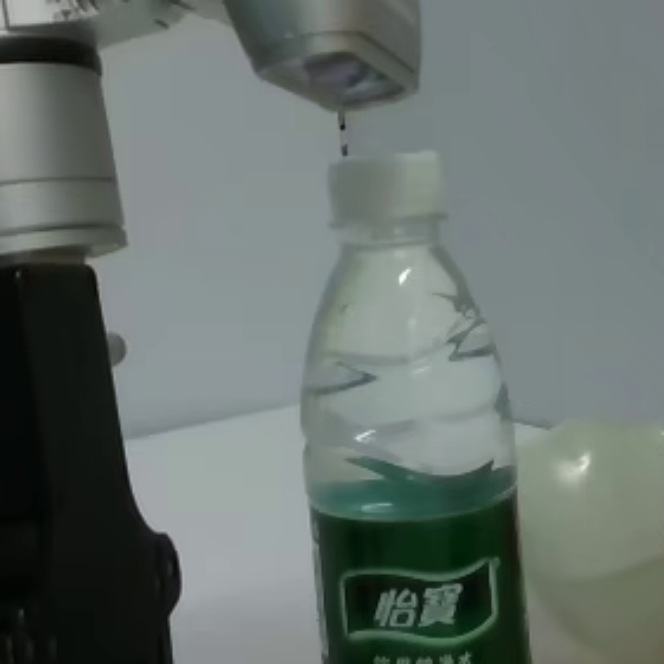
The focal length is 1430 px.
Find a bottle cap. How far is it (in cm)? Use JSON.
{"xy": [374, 187], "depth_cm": 38.6}
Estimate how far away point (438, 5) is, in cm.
87.1
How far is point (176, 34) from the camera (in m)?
0.908
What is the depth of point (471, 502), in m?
0.381
